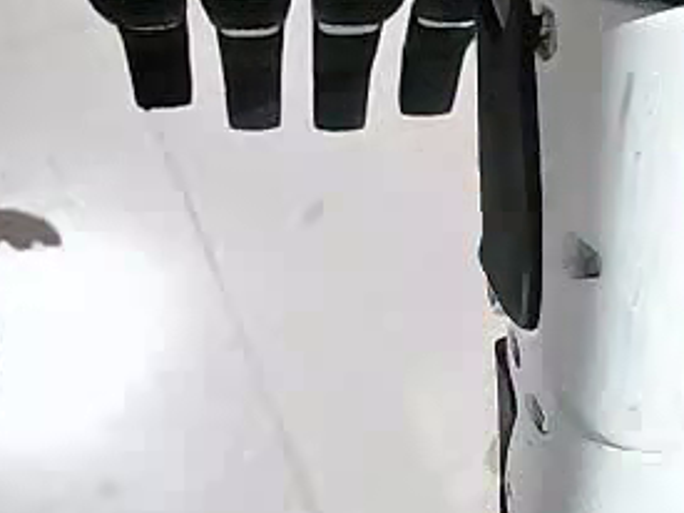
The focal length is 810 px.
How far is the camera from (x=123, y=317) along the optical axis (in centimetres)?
58.3

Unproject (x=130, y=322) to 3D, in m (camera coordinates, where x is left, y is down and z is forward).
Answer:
(0.154, 0.047, 0.584)

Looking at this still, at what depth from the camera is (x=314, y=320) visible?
608 mm

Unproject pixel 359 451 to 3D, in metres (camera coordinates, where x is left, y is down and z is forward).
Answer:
(-0.011, 0.147, 0.632)

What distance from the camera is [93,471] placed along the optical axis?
0.596 metres

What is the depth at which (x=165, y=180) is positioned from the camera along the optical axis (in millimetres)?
573

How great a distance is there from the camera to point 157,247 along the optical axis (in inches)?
22.82

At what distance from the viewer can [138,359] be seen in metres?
0.589

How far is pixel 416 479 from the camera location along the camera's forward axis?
644mm

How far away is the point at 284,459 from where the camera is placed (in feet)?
2.038

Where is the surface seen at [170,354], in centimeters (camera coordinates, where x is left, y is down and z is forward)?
(12.6, 7.1, 59.3)

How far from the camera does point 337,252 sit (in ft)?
1.980
